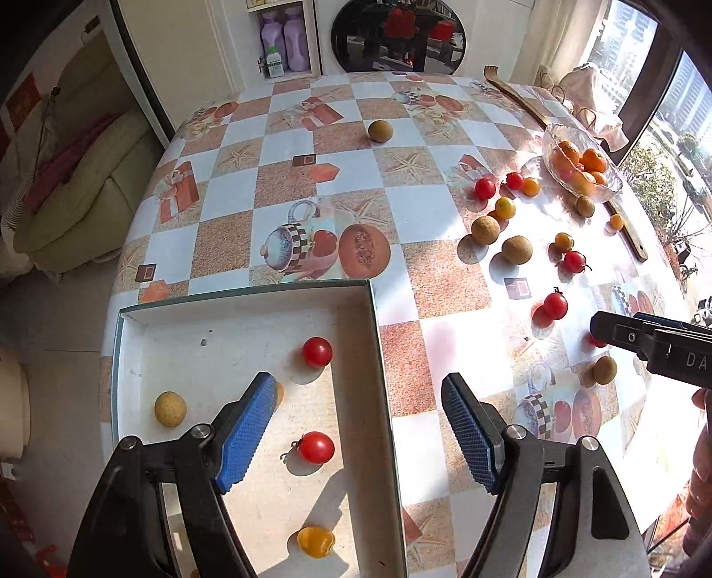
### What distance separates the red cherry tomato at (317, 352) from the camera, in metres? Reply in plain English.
The z-distance from the camera to the red cherry tomato at (317, 352) is 0.171 m.

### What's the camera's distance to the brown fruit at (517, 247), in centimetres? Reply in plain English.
The z-distance from the camera to the brown fruit at (517, 247) is 19.5 cm.

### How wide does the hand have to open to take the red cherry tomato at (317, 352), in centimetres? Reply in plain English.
The span of the red cherry tomato at (317, 352) from edge to edge is 1.9 cm.

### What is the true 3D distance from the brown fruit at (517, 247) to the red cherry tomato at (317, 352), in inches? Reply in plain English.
The distance from the brown fruit at (517, 247) to the red cherry tomato at (317, 352) is 6.9 in.

